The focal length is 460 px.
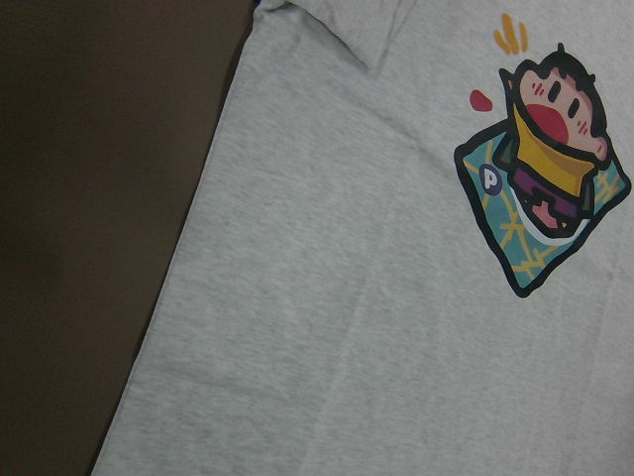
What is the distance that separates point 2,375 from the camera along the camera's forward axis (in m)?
0.216

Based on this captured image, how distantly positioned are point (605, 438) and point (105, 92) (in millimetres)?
495

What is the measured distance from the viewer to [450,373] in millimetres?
339

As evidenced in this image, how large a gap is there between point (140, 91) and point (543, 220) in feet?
1.049

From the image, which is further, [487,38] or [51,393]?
[487,38]

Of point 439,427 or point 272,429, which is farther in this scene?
point 439,427

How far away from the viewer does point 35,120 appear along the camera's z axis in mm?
221

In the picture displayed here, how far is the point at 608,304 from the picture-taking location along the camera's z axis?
42.3cm

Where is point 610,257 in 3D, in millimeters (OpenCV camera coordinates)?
(271, 15, 424)

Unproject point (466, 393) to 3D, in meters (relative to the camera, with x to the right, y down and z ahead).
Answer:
(0.111, 0.114, 0.346)

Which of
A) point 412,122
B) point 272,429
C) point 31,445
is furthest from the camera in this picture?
point 412,122

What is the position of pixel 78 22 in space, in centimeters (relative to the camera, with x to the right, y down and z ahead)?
(-11.9, -10.9, 22.9)

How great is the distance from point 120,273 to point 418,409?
21.9cm

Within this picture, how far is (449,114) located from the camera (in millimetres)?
337

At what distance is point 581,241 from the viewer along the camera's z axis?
15.97 inches

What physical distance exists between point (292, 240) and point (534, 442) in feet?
0.899

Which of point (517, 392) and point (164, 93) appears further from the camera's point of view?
point (517, 392)

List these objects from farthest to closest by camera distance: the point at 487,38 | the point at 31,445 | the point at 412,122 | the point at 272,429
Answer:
1. the point at 487,38
2. the point at 412,122
3. the point at 272,429
4. the point at 31,445

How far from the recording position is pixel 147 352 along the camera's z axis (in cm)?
24.5

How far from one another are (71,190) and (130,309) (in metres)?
0.067

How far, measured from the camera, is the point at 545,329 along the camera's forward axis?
0.385m

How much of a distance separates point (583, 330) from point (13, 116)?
1.468 feet

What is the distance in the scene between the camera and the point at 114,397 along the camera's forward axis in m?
0.238
